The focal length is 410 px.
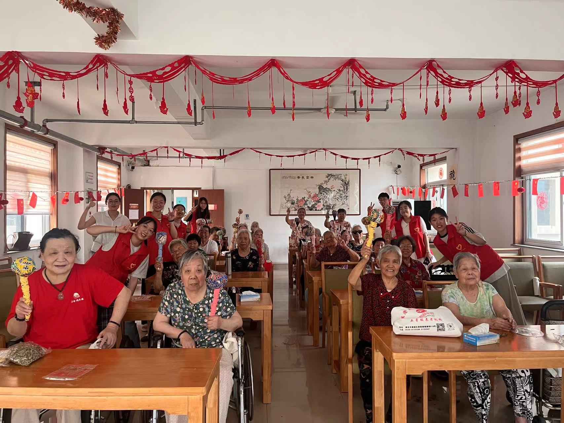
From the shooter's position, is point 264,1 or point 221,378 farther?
point 264,1

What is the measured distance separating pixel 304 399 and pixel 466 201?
5429 mm

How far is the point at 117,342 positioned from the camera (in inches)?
110

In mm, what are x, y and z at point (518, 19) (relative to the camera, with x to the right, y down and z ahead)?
(1850, -1495, 3197)

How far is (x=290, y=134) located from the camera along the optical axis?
23.1 feet

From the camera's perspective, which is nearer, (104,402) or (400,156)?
(104,402)

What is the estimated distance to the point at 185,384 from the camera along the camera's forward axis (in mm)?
1561

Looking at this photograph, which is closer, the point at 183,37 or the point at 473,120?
the point at 183,37

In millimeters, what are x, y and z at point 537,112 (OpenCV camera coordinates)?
(3514, -1368, 5641)

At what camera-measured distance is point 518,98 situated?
3.33 meters

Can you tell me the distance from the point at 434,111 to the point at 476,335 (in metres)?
5.41

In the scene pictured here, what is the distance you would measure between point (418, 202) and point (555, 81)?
6.68 meters

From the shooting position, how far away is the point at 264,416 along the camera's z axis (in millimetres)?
2777

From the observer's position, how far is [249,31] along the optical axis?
10.2ft

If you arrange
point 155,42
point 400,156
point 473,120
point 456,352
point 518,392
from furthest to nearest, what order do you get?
point 400,156 > point 473,120 > point 155,42 > point 518,392 > point 456,352

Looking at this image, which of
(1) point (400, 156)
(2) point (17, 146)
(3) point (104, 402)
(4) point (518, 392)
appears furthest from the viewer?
(1) point (400, 156)

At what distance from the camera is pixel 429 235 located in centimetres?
944

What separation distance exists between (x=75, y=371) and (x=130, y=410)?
1.35 metres

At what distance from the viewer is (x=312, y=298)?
454 cm

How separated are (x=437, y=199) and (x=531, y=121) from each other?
3.99m

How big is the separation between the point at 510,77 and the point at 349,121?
392 cm

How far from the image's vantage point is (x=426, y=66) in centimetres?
328

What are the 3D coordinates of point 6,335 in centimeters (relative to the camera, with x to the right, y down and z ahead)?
(-204, 92, 303)
